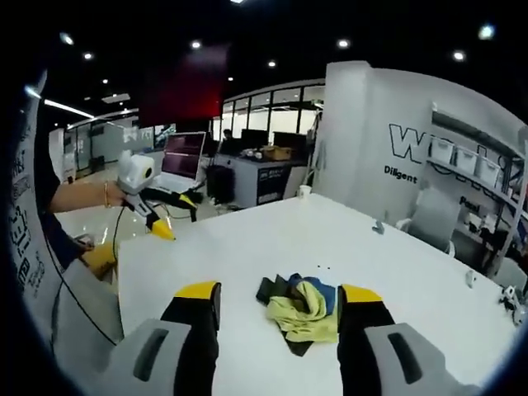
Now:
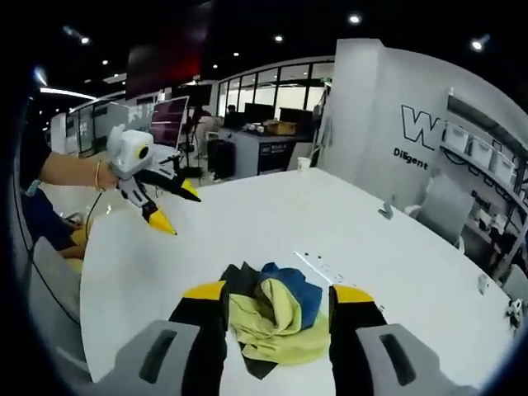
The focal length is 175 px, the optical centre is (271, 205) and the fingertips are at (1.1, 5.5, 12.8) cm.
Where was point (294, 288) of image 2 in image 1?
[318, 287]
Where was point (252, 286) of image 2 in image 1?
[288, 289]
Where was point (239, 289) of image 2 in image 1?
[279, 293]
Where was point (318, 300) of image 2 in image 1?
[333, 295]
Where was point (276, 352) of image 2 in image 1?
[311, 333]
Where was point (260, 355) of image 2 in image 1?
[300, 337]
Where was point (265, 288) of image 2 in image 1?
[300, 288]
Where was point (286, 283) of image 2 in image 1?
[313, 284]
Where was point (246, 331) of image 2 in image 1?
[287, 321]
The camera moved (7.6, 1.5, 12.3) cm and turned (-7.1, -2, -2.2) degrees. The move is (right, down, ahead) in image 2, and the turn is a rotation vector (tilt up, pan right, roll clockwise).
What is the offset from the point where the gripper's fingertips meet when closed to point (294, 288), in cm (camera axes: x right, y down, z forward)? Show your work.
Match in image 1: (318, 287)
Lens distortion: too large to triangulate
Depth by eye ≈ 26.9 cm
Right of the camera ≈ 3.7 cm
Down from the camera ≈ 13.8 cm
From the fingertips = (right, down, depth) - fingertips = (3.7, 13.8, 26.9) - (1.1, 5.5, 12.8) = (2.6, 8.3, 14.1) cm
Would closing now pinch that exact spot? no
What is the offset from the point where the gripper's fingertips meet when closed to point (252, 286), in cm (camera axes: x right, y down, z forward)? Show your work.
Match in image 1: (288, 289)
Lens distortion: too large to triangulate
Depth by eye ≈ 27.7 cm
Right of the camera ≈ -3.4 cm
Down from the camera ≈ 13.9 cm
From the fingertips = (right, down, depth) - fingertips = (-3.4, 13.9, 27.7) - (1.1, 5.5, 12.8) = (-4.5, 8.4, 14.9) cm
Would closing now pinch that exact spot? no
